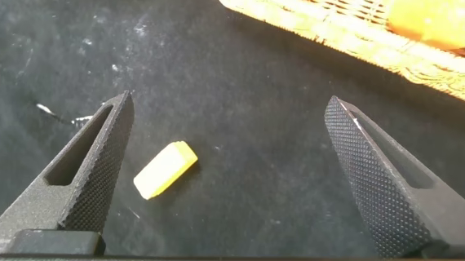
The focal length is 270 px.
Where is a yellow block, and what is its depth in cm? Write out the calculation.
Pixel: (175, 158)
Endpoints: (139, 192), (188, 146)
Size in the image = √((188 - 139)² + (192 - 146)²) = 67 px
Real size ≈ 7.2 cm
Depth = focal length · real size / size in the image = 270 · 7.2 / 67 = 29.0 cm
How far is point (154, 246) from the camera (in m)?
0.313
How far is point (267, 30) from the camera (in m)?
0.279
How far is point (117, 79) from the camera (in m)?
0.343
